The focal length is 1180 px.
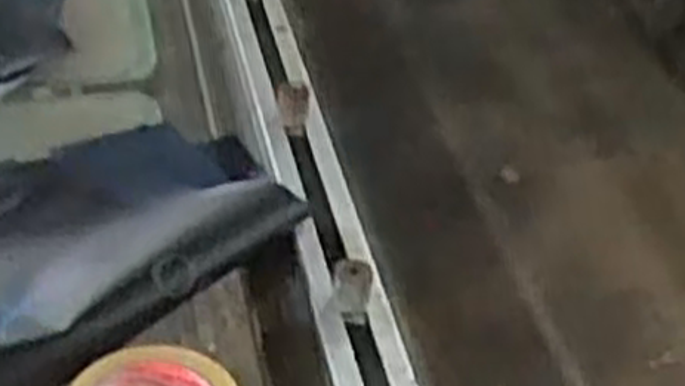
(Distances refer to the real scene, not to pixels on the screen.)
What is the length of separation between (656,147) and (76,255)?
1.455 m

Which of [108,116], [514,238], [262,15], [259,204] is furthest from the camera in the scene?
[514,238]

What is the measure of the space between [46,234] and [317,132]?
221 millimetres

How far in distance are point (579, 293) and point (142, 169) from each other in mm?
1187

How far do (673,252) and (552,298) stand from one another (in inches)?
8.39

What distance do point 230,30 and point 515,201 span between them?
3.402 ft

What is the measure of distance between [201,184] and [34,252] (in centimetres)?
14.1

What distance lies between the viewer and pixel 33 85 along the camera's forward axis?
1002mm

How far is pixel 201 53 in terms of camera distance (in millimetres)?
1091

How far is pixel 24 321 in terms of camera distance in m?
0.726

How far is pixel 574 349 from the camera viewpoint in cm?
193.7

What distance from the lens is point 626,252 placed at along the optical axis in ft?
6.484

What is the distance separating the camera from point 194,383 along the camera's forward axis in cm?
71.1

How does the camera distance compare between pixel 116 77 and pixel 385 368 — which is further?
pixel 116 77

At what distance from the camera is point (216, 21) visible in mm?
1104

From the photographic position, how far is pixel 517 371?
1885mm

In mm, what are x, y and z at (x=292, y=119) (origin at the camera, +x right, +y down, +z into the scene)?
(-40, -58, 929)

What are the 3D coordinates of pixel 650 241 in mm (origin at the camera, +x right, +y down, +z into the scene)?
(503, 81, 1982)

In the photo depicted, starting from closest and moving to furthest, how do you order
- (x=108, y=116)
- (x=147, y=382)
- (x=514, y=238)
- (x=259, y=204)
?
(x=147, y=382) < (x=259, y=204) < (x=108, y=116) < (x=514, y=238)

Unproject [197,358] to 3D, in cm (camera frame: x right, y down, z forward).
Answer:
(-8.7, 10.0, 70.7)

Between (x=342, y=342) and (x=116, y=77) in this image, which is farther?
(x=116, y=77)

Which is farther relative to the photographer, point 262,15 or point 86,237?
point 262,15

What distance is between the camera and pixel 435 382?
6.022 feet
